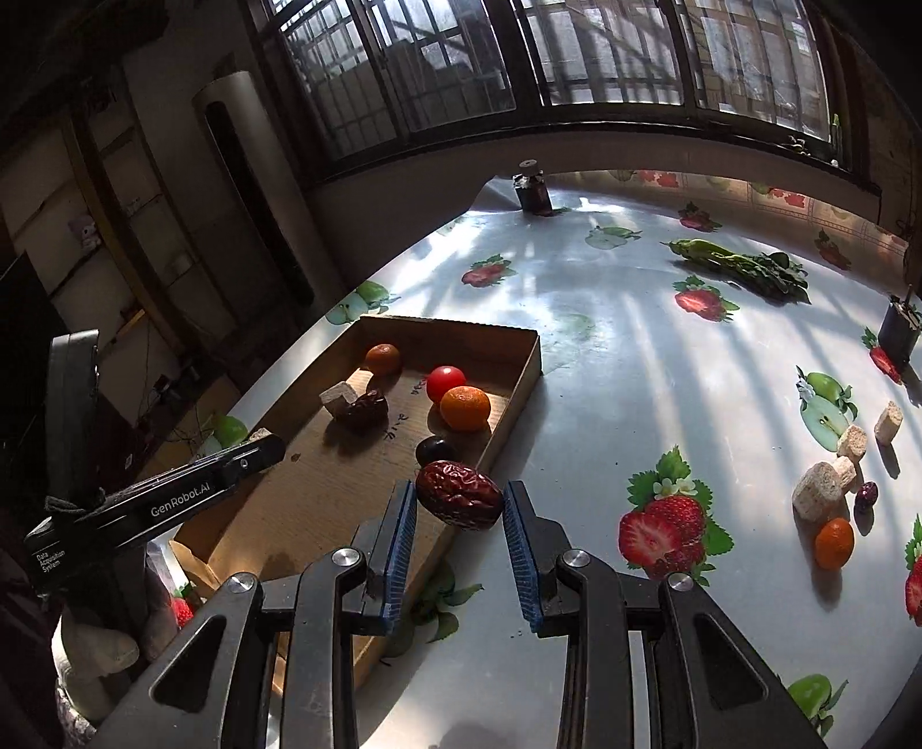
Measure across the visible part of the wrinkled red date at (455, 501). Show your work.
Physical size ≈ 2.0 cm
Edge pixels: (447, 523), (470, 468)
Size in pixels = √((470 − 447)² + (523 − 468)²) = 60 px
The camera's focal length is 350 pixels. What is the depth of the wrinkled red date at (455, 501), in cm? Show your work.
Depth = focal length × physical size ÷ size in pixels = 350 × 2.0 ÷ 60 = 11.7 cm
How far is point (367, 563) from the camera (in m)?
0.077
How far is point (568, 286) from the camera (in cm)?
36.2
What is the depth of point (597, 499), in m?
0.197
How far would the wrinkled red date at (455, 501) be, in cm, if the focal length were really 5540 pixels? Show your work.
Depth = focal length × physical size ÷ size in pixels = 5540 × 2.0 ÷ 60 = 184.7 cm
